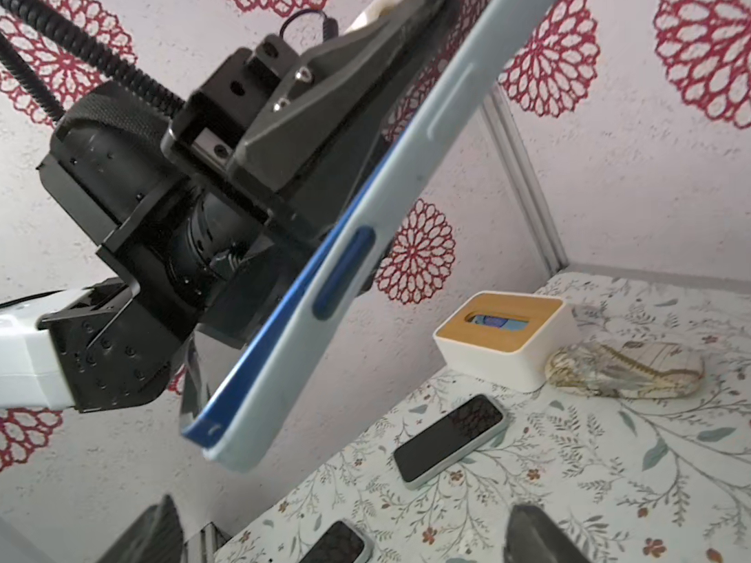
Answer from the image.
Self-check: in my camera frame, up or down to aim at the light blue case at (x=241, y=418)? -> Up.
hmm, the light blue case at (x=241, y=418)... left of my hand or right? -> Left.
